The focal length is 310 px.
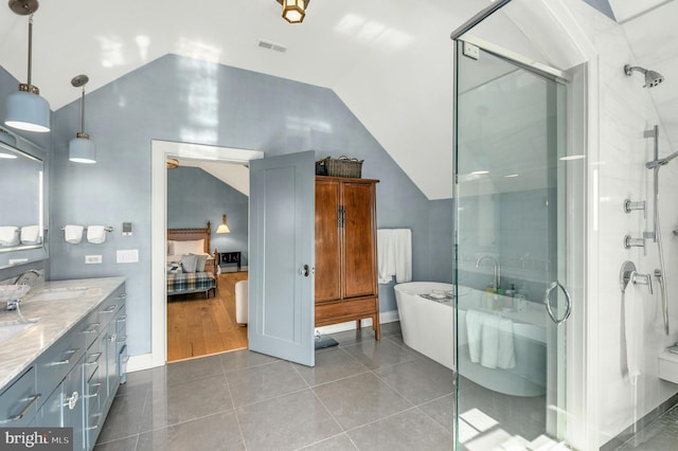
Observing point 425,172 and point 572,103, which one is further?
point 425,172

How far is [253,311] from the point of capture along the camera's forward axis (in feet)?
11.1

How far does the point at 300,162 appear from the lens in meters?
3.07

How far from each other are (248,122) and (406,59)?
1.82 metres

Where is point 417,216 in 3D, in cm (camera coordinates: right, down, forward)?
(118, -13, 461)

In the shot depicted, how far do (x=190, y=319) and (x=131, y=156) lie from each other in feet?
8.01

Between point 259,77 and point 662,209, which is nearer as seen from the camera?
point 662,209

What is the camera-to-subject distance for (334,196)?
3432 mm

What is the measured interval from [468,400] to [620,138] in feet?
5.75

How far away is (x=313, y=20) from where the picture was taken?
2.78 metres

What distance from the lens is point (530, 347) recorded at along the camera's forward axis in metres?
1.77

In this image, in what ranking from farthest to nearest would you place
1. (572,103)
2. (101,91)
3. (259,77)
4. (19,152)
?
1. (259,77)
2. (101,91)
3. (19,152)
4. (572,103)

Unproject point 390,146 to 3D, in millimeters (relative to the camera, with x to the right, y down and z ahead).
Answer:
(712, -1094, 4270)

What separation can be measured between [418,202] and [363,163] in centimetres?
108

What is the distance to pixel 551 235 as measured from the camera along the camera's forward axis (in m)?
1.74

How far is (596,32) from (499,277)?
1485mm

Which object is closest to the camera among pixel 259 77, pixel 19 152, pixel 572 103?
pixel 572 103

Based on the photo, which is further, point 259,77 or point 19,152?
point 259,77

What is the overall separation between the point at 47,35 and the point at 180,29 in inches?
39.2

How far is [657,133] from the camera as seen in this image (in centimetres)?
197

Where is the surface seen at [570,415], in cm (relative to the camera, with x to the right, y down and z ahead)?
(129, 106, 172)

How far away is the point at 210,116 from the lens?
3.29m

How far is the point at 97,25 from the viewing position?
2268 mm
